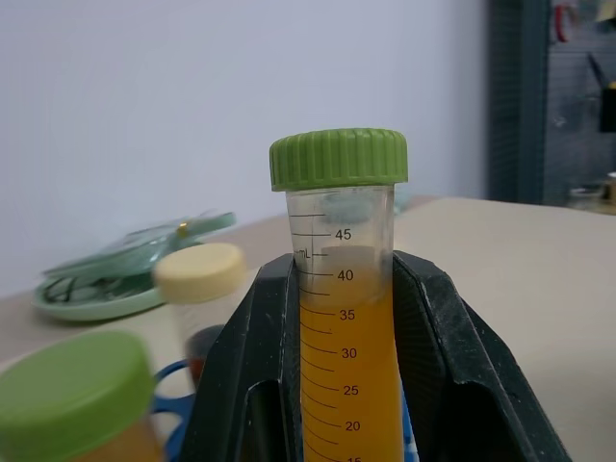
Taking the spot at pixel (388, 182) as the reference, how far behind it is the spot at pixel (573, 14) in depth? -> 0.951m
What distance separates the spot at pixel (116, 262) from the camera? -> 0.395m
Give me the range from the camera to the spot at pixel (277, 262). -> 0.095m
Could you tell me how far apart the spot at pixel (449, 305) and the spot at pixel (277, 262) really are? -> 0.043m
Checking: how far is the spot at pixel (144, 265) from my camera right now? -> 0.407m
How far off is the spot at pixel (408, 396) from whoever took this picture? -> 0.078m
What is the distance between the camera and the spot at pixel (449, 305)? -> 0.068m
